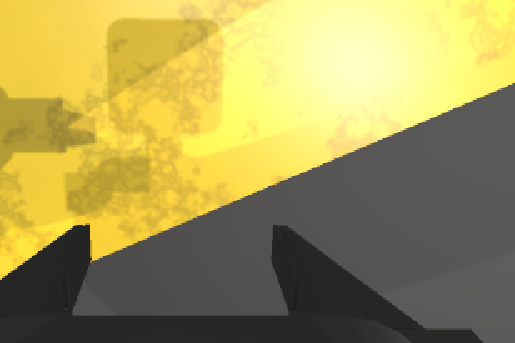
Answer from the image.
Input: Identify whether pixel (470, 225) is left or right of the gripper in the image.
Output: My answer: right.
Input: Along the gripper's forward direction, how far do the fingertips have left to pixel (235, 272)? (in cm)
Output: That'd be 10.0 centimetres.
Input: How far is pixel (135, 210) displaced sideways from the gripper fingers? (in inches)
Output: Something like 0.9 inches to the left.
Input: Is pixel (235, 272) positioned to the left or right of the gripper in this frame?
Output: That's right.
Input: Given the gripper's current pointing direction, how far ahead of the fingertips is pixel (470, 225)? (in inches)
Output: 4.0 inches along the approach axis.
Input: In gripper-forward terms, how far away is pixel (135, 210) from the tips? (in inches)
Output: Something like 3.9 inches.
